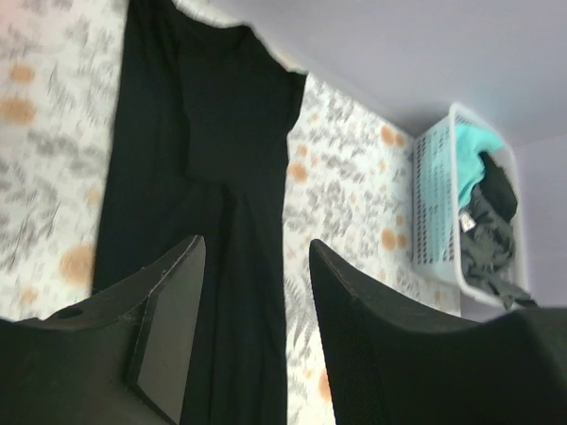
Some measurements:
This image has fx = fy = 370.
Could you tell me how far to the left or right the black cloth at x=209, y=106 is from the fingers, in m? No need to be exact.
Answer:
Left: 0.06 metres.
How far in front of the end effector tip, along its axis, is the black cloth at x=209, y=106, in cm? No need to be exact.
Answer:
31 centimetres.
